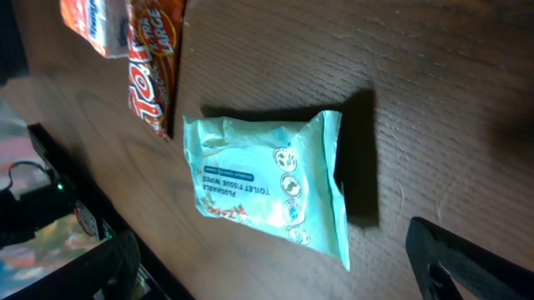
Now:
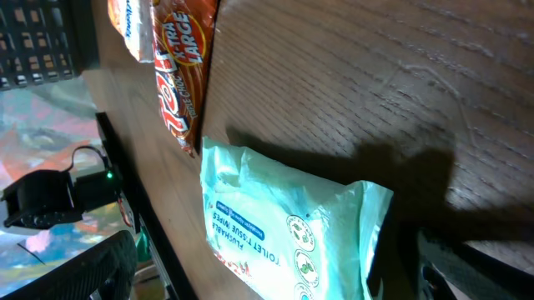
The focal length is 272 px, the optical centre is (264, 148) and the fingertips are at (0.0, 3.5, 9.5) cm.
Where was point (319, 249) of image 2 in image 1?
[300, 166]
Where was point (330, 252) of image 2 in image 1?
[308, 165]
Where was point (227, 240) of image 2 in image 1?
[219, 194]
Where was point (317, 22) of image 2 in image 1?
[275, 11]
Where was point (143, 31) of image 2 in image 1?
[109, 28]
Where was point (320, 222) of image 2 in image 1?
[299, 145]
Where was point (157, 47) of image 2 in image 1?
[134, 39]
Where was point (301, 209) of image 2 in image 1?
[283, 141]
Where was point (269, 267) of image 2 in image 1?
[261, 198]
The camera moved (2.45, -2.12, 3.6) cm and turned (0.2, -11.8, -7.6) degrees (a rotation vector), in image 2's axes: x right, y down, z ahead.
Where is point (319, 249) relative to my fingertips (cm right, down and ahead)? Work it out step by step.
Match in image 1: (300, 166)
Lens distortion: small
With the camera's turn undone = (300, 166) rotated by (-0.2, 11.8, 7.6) degrees = (356, 177)
Parallax in y = 177 - 249 = -72 px
Pixels from centre = 177 - 148 = 29 px
Depth = (focal length · move down - pixels from centre · move ahead) / parallax = (272 · (-2.12) - 29 · 3.6) / (-72) = (-576.64 - 104.4) / (-72) = -681.04 / (-72) = 9.5 cm
Right of the camera = (x - centre x) · depth / focal length = (319 - 264) · 9.5 / 272 = 1.9 cm
Down from the camera = (y - centre y) · depth / focal length = (249 - 148) · 9.5 / 272 = 3.5 cm
From the fingertips = (right, down, depth) - fingertips = (1.9, 3.5, 9.5) - (0.0, 3.5, 9.5) = (1.9, 0.0, 0.0) cm
Would the fingertips close on that exact spot? yes
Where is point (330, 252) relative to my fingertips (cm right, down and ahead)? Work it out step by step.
Match in image 1: (308, 165)
Lens distortion: small
With the camera's turn undone = (308, 165) rotated by (-0.2, 11.8, 7.6) degrees = (365, 177)
Parallax in y = 177 - 252 = -75 px
Pixels from centre = 177 - 148 = 29 px
Depth = (focal length · move down - pixels from centre · move ahead) / parallax = (272 · (-2.12) - 29 · 3.6) / (-75) = (-576.64 - 104.4) / (-75) = -681.04 / (-75) = 9.1 cm
Right of the camera = (x - centre x) · depth / focal length = (330 - 264) · 9.1 / 272 = 2.2 cm
Down from the camera = (y - centre y) · depth / focal length = (252 - 148) · 9.1 / 272 = 3.5 cm
From the fingertips = (right, down, depth) - fingertips = (2.2, 3.5, 9.1) - (0.0, 3.5, 9.5) = (2.2, 0.0, -0.4) cm
Would the fingertips close on that exact spot? maybe
